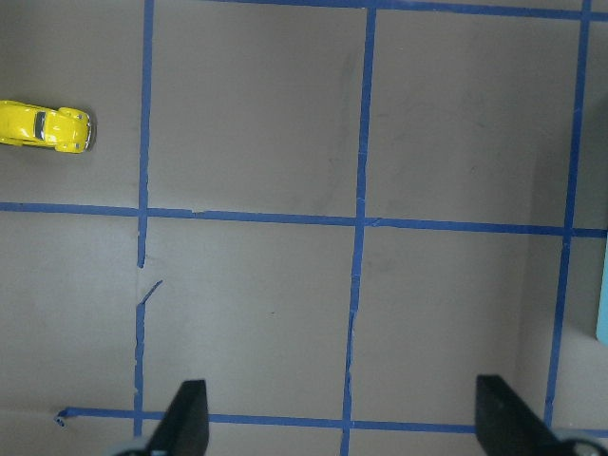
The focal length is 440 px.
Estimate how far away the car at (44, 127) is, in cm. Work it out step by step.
Real size ≈ 4.0 cm
Endpoints: (42, 146), (47, 108)
Apparent size = sqrt((47 - 42)^2 + (146 - 108)^2) = 38 px
Distance = focal length * real size / apparent size = 440 * 4.0 / 38 = 46.3 cm
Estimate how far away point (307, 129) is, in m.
0.491
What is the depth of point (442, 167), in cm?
49.6
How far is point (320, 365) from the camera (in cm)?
51.5
